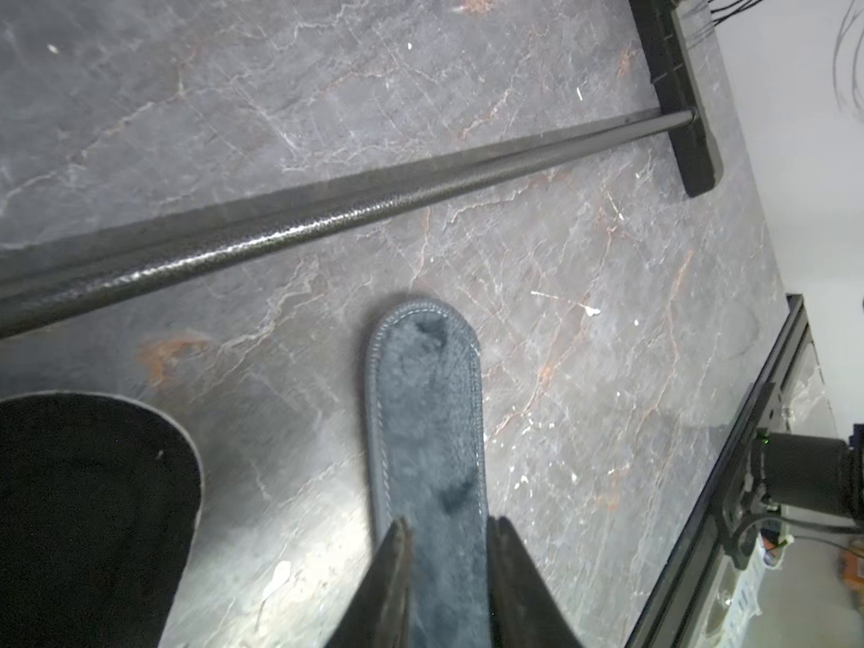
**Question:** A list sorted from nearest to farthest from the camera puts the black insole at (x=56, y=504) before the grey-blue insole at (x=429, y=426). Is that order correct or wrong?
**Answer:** correct

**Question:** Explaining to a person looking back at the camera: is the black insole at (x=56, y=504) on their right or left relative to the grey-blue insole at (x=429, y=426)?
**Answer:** right

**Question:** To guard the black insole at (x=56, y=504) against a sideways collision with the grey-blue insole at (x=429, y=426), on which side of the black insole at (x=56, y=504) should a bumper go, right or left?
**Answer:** right

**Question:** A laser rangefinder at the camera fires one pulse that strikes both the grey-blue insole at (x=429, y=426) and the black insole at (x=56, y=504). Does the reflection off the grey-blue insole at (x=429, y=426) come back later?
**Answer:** yes

